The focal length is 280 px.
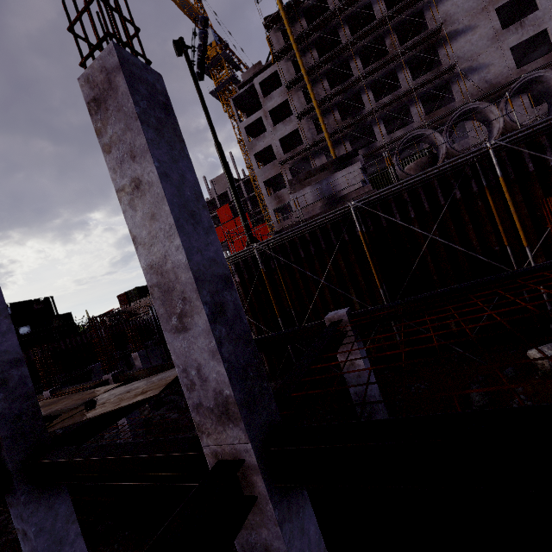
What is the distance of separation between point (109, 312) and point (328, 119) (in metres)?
44.3

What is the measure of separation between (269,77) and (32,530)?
1761 inches

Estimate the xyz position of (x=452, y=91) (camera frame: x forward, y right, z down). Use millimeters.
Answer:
(29812, 19052, -19891)

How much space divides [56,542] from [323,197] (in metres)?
14.6

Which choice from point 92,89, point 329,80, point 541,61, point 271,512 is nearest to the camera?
point 271,512

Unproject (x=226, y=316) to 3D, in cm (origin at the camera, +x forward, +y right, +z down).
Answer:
(281, -51, 41)

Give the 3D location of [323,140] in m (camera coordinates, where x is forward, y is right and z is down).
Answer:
(33.19, 5.65, -16.33)

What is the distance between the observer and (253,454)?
2.54m

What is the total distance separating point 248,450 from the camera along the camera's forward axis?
2561mm

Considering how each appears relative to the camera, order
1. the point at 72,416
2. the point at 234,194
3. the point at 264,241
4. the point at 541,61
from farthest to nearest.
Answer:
the point at 541,61, the point at 234,194, the point at 264,241, the point at 72,416

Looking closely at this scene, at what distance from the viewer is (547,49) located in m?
30.0

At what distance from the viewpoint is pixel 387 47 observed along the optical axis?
30156 millimetres

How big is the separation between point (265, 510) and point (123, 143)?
376cm

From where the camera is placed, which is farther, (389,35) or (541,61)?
(389,35)

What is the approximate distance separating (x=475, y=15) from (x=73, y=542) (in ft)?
144

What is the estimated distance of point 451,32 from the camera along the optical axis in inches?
1094

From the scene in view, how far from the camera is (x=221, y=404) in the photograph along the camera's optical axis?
8.62ft

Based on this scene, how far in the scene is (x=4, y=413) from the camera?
4.77m

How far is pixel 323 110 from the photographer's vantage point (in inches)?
1325

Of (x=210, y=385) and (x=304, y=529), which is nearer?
(x=210, y=385)

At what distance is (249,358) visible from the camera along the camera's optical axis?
2.93 m

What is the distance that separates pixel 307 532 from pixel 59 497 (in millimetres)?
5009

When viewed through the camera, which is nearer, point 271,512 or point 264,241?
point 271,512
